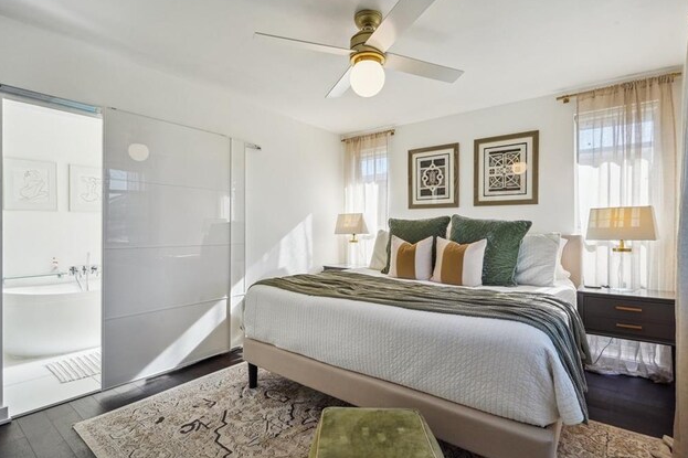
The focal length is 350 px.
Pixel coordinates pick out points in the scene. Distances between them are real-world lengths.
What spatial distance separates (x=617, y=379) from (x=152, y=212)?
3.98 m

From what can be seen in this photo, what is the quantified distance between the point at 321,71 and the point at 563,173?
2.45 meters

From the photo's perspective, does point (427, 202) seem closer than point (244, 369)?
No

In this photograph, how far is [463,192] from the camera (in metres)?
3.94

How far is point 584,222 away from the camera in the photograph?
3.21 metres

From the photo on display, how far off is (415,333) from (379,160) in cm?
318

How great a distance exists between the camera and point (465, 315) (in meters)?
1.73

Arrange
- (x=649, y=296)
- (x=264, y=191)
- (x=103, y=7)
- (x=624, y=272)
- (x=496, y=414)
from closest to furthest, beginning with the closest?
(x=496, y=414)
(x=103, y=7)
(x=649, y=296)
(x=624, y=272)
(x=264, y=191)

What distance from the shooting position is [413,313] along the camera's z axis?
1.82 meters

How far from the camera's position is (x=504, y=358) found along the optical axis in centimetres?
150

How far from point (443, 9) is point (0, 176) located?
287 cm

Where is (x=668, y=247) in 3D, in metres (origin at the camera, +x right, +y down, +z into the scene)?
(2.60, 0.15, 2.80)

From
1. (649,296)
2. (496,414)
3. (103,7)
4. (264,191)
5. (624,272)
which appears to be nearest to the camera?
(496,414)

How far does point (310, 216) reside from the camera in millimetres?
4465

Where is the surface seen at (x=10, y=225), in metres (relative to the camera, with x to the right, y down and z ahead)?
(-3.63, -0.04, 3.74)

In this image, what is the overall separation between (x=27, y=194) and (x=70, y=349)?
5.93 ft

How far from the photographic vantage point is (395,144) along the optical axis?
4469mm

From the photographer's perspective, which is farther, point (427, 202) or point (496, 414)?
point (427, 202)

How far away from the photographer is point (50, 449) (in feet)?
6.11

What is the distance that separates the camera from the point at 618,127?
3.00 metres

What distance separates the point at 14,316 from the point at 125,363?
1.41m

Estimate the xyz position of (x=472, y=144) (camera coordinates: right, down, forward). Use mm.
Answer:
(1427, -950, 3866)

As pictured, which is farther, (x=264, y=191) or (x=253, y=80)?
(x=264, y=191)
